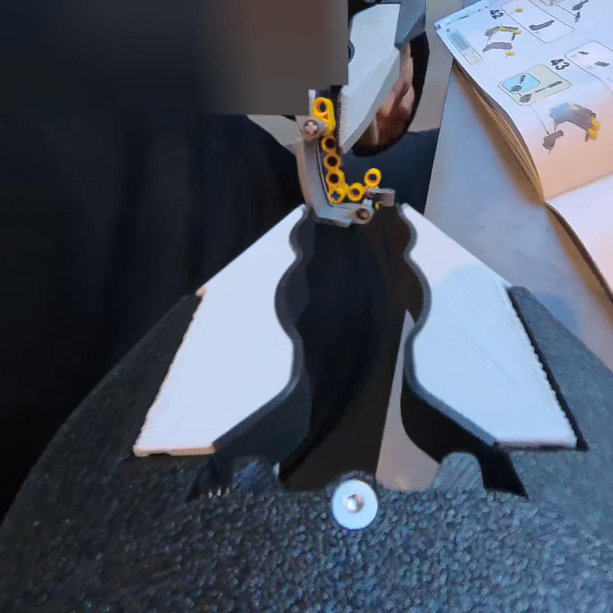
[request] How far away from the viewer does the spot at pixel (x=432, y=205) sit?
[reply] 23.3 centimeters
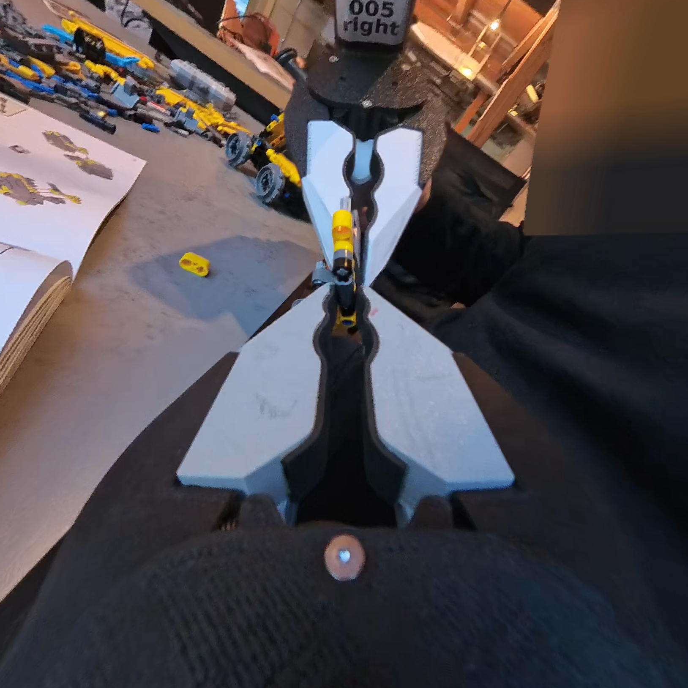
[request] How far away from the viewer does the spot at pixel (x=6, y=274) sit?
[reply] 9.4 centimeters
